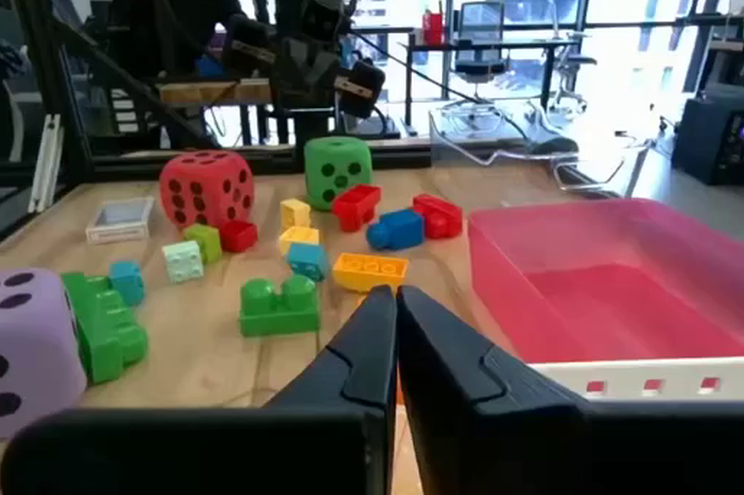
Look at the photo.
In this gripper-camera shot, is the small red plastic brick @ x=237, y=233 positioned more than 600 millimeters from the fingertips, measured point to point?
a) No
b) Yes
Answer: a
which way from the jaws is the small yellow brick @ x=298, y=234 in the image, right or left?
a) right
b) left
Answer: b
